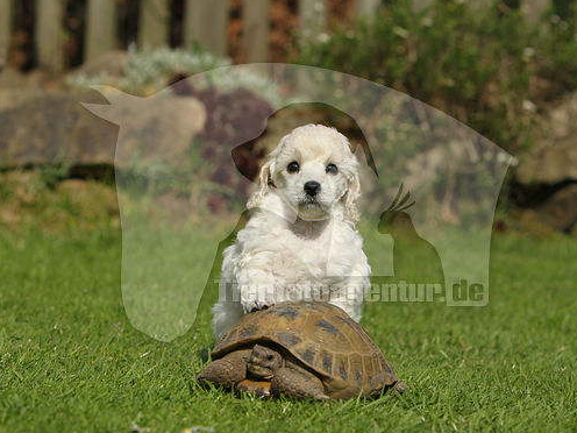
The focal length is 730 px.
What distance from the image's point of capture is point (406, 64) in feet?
22.5

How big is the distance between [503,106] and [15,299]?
15.1 feet

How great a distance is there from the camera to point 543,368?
3.66 m

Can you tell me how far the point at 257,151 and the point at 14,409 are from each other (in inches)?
86.8

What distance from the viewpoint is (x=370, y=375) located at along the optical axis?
114 inches

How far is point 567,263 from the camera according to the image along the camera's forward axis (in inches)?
254

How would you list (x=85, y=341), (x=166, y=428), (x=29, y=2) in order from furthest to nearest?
1. (x=29, y=2)
2. (x=85, y=341)
3. (x=166, y=428)

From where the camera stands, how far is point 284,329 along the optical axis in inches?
110

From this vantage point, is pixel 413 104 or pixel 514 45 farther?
pixel 514 45

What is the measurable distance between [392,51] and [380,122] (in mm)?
2406

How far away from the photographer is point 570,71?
7597 mm

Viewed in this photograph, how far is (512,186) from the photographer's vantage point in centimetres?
772

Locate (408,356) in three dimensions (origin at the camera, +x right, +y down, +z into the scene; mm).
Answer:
(619, 720, 3722)

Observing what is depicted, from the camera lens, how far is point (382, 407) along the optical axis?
2818 millimetres

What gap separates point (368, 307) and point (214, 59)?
422cm

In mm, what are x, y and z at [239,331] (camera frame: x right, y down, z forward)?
(-198, 460, 2919)

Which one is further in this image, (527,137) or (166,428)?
(527,137)

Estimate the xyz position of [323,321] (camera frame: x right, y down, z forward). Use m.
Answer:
(0.14, 0.41, 2.85)

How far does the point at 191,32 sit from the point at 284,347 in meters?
6.28

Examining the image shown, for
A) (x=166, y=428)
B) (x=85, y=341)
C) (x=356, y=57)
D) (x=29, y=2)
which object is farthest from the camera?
(x=29, y=2)

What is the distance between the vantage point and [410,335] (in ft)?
13.8

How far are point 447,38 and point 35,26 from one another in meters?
5.19

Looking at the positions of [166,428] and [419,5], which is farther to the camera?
[419,5]
